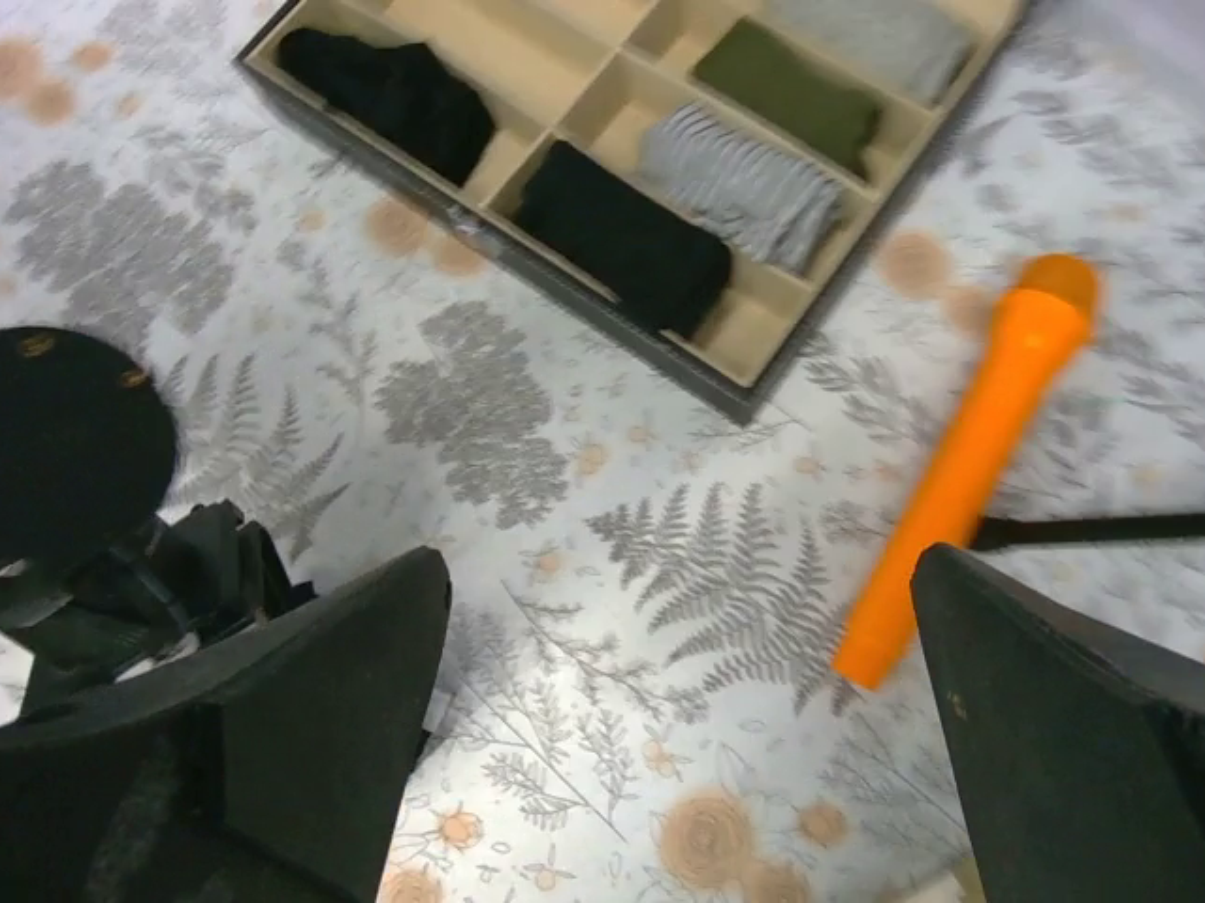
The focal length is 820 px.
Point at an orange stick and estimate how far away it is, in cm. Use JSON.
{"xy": [1044, 318], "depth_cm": 38.6}
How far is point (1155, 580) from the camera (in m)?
0.402
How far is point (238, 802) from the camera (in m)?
0.080
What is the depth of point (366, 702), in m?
0.111
